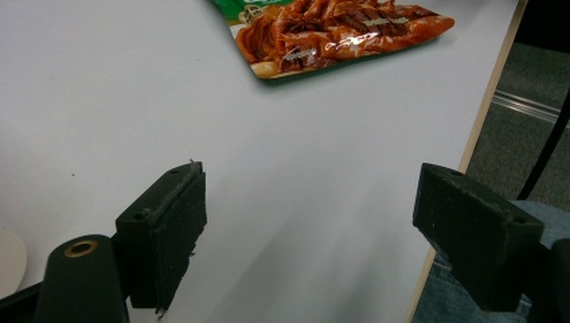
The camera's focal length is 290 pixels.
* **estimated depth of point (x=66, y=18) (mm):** 269
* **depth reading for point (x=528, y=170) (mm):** 928
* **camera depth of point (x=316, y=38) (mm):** 213
